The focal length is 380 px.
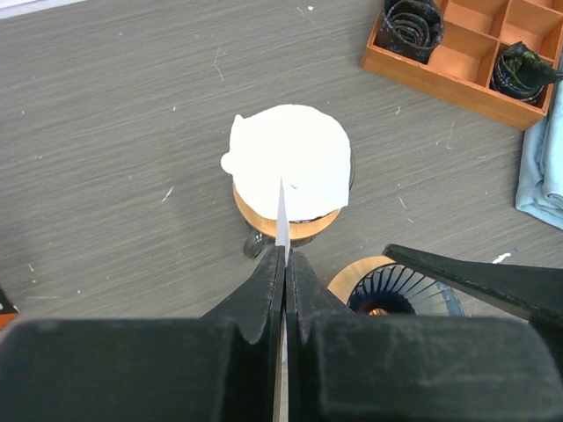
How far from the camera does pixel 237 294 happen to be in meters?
0.097

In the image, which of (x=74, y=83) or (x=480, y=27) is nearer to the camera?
(x=74, y=83)

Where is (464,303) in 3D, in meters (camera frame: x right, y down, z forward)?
(0.235, 0.119, 0.479)

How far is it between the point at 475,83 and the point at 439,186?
0.146 m

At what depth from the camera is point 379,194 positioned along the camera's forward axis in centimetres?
51.2

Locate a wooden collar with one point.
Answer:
[347, 280]

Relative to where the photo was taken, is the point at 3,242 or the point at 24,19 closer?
the point at 3,242

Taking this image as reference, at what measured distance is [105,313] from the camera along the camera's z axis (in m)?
0.459

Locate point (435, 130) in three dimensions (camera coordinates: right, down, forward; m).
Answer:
(0.220, -0.115, 0.539)

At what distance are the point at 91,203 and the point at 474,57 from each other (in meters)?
0.584

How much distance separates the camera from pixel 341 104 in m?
0.542

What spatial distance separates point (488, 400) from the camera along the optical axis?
3.0 centimetres

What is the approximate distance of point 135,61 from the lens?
543 millimetres

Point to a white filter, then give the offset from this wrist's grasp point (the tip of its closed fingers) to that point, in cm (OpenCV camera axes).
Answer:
[288,163], offset (0.6, -5.9, 16.9)

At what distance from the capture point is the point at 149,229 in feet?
1.594

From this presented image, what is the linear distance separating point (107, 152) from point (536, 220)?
1.931 feet

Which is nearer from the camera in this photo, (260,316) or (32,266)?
(260,316)

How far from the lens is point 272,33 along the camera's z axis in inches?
22.23

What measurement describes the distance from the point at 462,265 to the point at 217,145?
1.344ft
